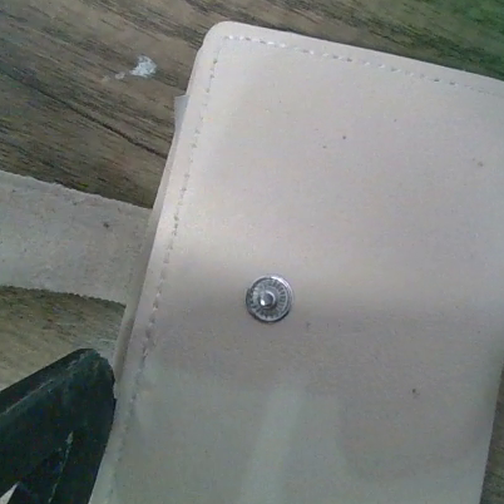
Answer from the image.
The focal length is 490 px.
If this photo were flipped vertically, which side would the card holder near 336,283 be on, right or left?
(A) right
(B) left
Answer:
(A)
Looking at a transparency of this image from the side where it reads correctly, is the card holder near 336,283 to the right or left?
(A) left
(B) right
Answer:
(B)
